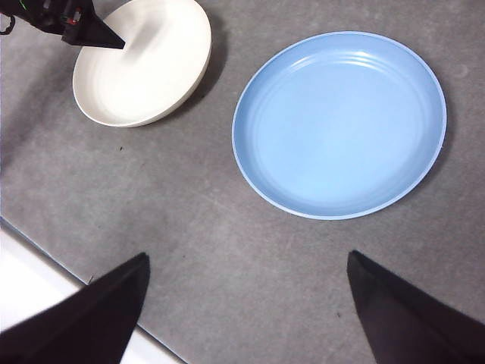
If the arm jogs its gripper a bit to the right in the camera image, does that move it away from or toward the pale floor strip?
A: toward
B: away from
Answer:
B
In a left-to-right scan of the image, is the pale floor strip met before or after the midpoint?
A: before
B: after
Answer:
A
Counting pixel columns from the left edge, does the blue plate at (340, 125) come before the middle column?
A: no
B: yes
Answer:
A
